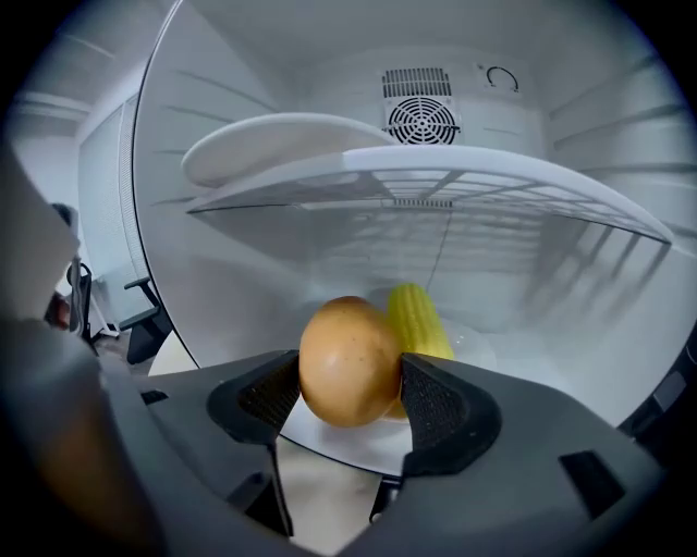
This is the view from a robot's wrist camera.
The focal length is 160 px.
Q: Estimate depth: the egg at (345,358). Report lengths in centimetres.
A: roughly 7.1 cm
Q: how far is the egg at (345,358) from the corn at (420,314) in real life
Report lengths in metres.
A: roughly 0.096 m
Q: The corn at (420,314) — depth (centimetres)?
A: roughly 14.0 cm
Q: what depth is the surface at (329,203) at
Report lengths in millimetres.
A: roughly 231 mm
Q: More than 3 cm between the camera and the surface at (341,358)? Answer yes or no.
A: yes
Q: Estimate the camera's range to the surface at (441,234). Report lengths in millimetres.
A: roughly 192 mm
